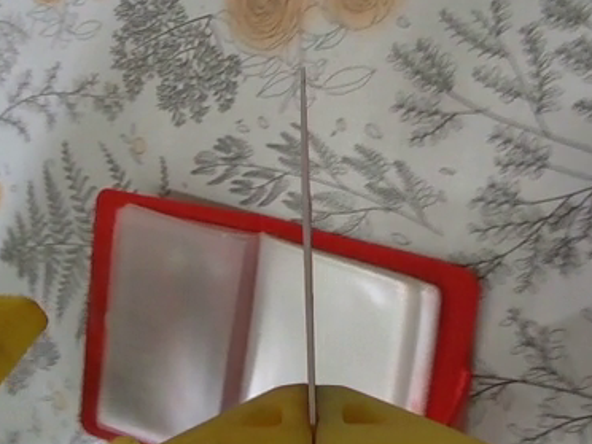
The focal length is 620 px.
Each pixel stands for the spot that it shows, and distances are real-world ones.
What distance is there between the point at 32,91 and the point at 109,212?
9.8 centimetres

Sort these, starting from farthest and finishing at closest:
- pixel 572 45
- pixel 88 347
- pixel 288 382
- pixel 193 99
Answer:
pixel 88 347
pixel 193 99
pixel 288 382
pixel 572 45

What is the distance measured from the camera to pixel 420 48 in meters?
0.195

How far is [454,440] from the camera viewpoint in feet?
0.243

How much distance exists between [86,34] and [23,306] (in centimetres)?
13.3

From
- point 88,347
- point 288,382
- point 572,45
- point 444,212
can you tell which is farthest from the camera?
point 88,347

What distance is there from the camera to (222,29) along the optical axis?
24.4 cm

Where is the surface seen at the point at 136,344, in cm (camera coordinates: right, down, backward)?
(-6.9, 5.2, -27.3)

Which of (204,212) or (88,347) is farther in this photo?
(88,347)

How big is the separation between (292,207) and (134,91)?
0.101 meters

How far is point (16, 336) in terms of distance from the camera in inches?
9.97

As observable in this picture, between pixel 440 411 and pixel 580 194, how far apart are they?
7.8 cm

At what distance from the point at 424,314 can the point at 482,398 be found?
0.030 metres

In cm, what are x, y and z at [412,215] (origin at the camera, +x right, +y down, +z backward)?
(3.8, -0.2, -20.2)

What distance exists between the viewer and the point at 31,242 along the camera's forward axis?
1.096 feet

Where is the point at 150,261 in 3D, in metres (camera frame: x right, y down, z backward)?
(-0.060, 0.016, -0.260)

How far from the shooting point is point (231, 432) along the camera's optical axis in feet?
0.254

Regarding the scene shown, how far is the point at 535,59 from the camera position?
17.5cm

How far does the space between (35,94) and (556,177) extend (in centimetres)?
26.4

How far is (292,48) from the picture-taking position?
0.225 m

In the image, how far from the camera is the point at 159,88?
26.8cm

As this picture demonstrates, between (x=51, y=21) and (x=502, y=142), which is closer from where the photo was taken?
(x=502, y=142)

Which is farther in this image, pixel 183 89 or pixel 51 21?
pixel 51 21
